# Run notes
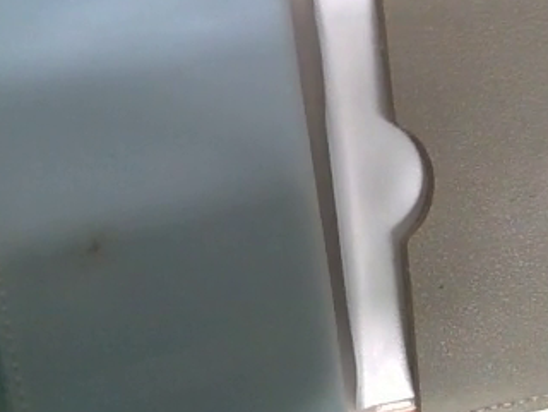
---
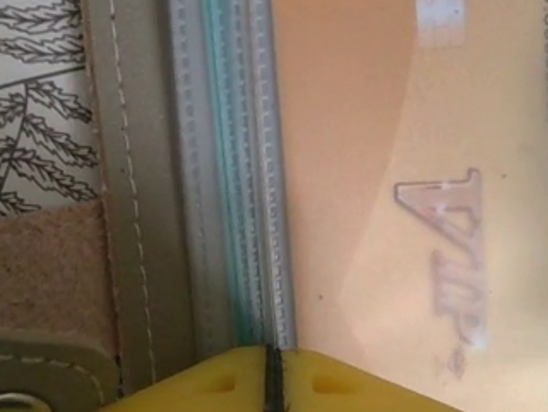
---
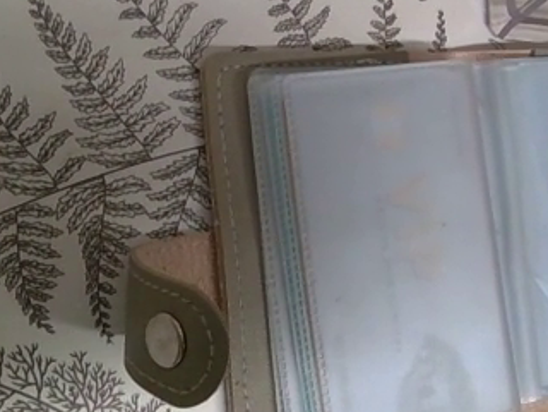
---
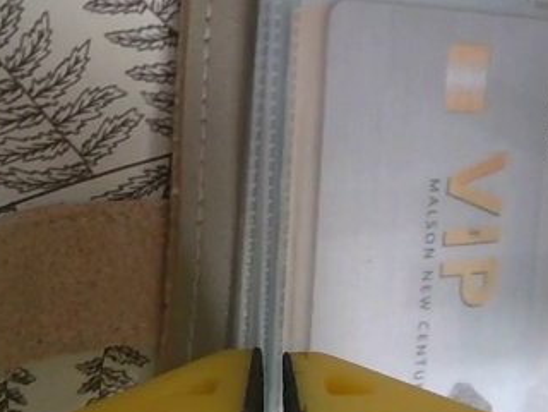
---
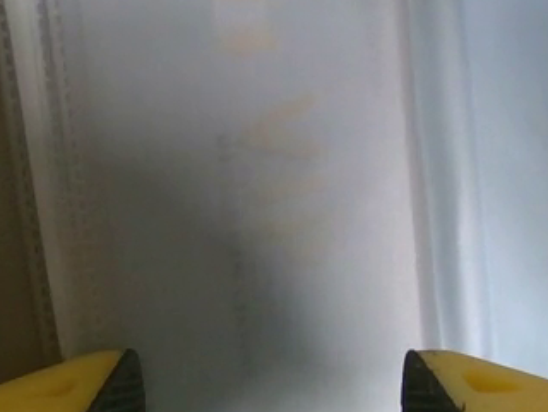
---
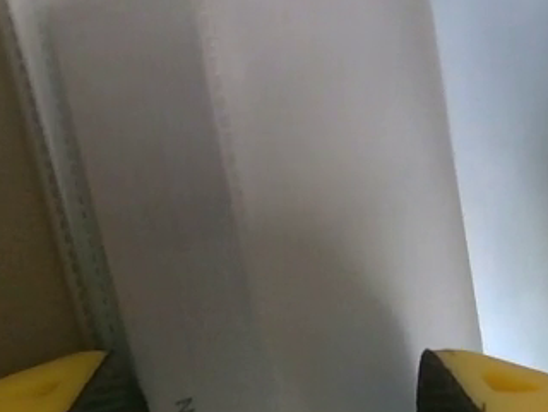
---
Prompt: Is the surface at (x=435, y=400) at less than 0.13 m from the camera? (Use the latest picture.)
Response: yes

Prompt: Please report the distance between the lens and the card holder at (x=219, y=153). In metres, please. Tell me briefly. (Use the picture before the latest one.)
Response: The card holder at (x=219, y=153) sits about 0.097 m away.

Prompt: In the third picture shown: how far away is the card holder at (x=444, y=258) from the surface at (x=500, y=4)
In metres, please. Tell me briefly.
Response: Around 0.080 m, point to point.

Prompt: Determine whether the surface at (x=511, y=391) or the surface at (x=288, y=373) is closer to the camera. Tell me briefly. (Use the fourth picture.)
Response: The surface at (x=288, y=373), by the look of it.

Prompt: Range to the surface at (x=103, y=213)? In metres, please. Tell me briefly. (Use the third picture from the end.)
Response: Approximately 0.096 m.

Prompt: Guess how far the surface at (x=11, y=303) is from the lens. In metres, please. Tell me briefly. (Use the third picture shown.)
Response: Somewhere near 0.138 m.

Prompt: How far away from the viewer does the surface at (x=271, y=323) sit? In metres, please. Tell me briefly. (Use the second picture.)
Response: That's 0.096 m.

